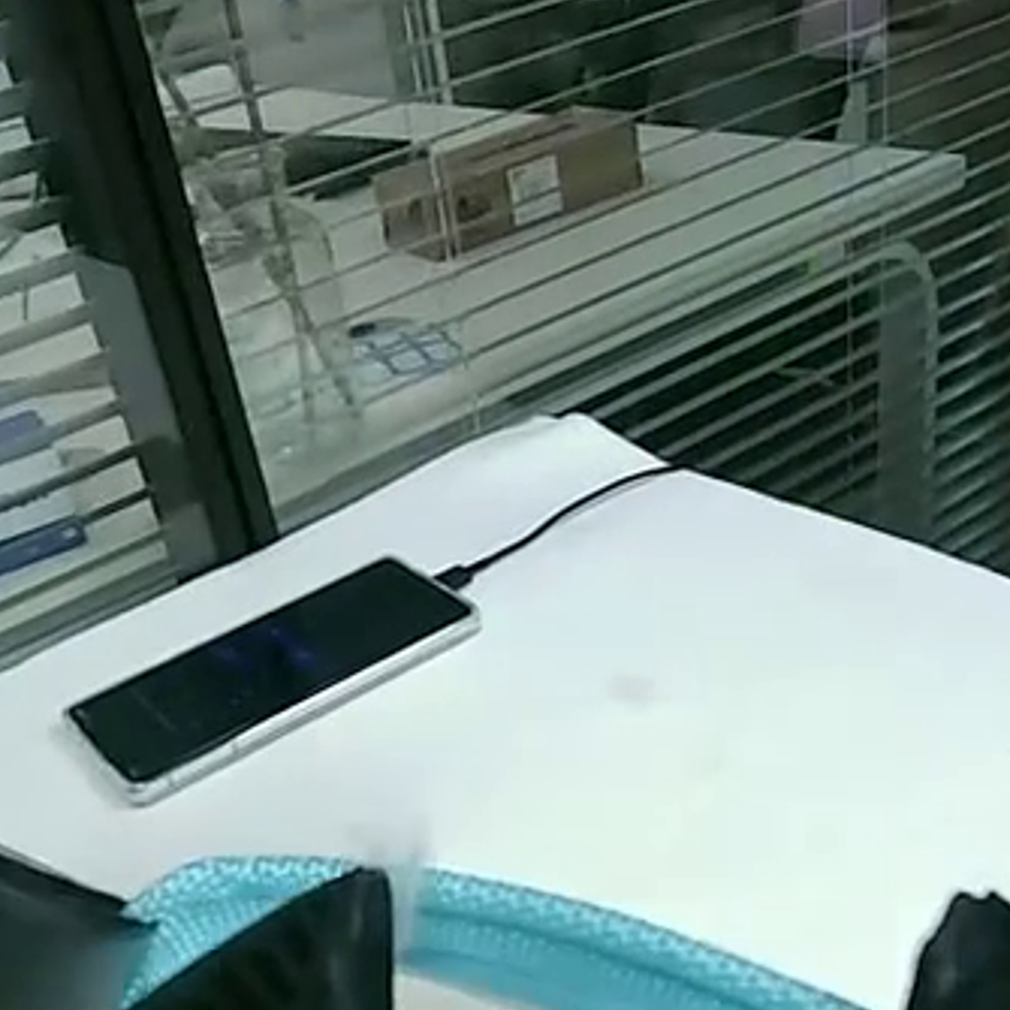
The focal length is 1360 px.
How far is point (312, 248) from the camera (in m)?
0.737
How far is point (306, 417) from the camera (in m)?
0.777
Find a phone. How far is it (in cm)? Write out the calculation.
Location: (278, 673)
Endpoints: (100, 759), (447, 585)
Size in the image = √((447 - 100)² + (759 - 585)²) = 388 px
Real size ≈ 17.3 cm
Depth = focal length × real size / size in the image = 1360 × 17.3 / 388 = 60.6 cm
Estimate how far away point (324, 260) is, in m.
0.744
